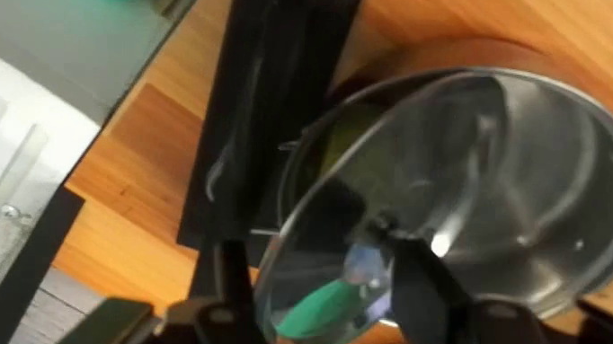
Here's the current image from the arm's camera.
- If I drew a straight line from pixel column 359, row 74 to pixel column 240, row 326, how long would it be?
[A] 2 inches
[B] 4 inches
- [B] 4 inches
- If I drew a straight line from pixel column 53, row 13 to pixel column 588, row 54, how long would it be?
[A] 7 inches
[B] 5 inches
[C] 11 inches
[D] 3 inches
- [A] 7 inches
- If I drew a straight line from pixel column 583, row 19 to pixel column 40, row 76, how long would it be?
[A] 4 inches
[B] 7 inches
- [B] 7 inches
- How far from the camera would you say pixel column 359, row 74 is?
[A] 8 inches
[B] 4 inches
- [A] 8 inches
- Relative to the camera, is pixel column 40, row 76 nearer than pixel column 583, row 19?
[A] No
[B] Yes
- [A] No
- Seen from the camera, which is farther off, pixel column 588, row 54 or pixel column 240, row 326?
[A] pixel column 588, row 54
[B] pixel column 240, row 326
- [A] pixel column 588, row 54
